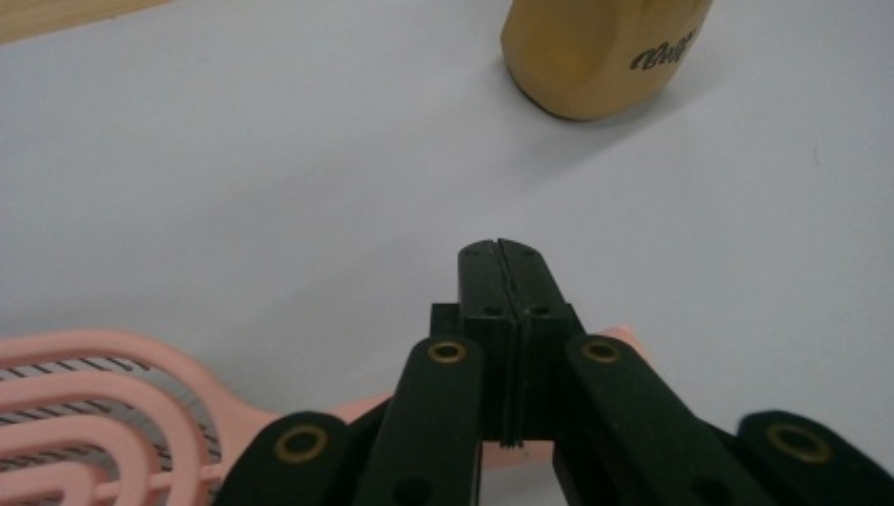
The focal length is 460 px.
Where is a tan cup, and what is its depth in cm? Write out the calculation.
Location: (593, 51)
Edge pixels: (507, 60), (679, 60)
Apparent span = 679 - 507 = 172 px
True span ~ 7.2 cm
Depth = focal length * true span / apparent span = 460 * 7.2 / 172 = 19.3 cm
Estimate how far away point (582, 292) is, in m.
0.162
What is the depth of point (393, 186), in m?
0.181
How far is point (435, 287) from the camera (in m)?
0.159
